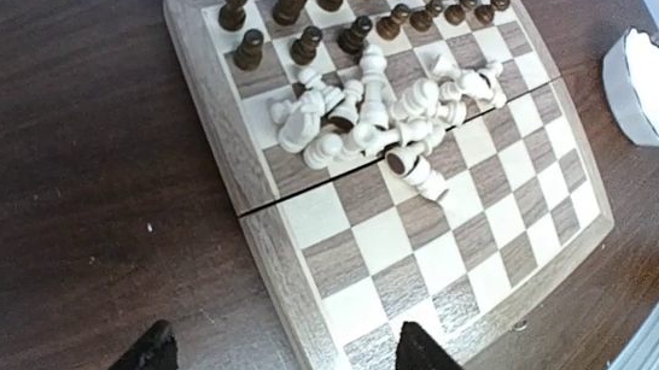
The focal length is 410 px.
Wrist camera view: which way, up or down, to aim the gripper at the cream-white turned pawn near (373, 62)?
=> Up
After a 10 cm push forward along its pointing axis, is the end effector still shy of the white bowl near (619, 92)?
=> Yes
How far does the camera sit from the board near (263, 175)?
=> 21.4 cm
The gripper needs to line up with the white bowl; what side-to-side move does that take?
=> 34.3 cm right
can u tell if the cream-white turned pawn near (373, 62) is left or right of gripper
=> Right
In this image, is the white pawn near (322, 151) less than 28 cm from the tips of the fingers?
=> Yes
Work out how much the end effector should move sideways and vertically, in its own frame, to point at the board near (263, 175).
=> 1.3 cm left and 2.2 cm down
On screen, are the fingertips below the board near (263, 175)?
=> Yes
